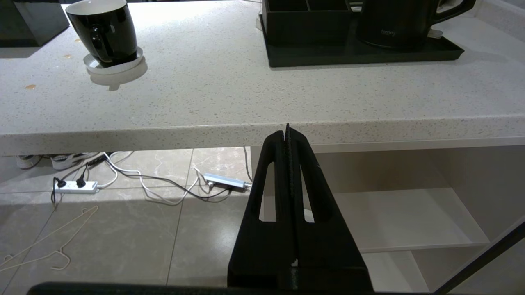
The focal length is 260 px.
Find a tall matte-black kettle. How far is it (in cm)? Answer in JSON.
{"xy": [396, 21], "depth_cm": 47.9}
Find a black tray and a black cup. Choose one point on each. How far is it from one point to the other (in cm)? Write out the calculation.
Black tray: pixel (290, 55), depth ≈ 47.5 cm
Black cup: pixel (101, 19), depth ≈ 39.3 cm
Gap across the image ≈ 29.5 cm
Depth gap = 47.5 − 39.3 = 8.2 cm
Straight-line distance = √(gap across the image² + depth gap²) = √(29.5² + 8.2²) = 30.6 cm
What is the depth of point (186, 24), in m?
0.589
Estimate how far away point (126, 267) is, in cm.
110.0
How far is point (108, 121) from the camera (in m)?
0.352
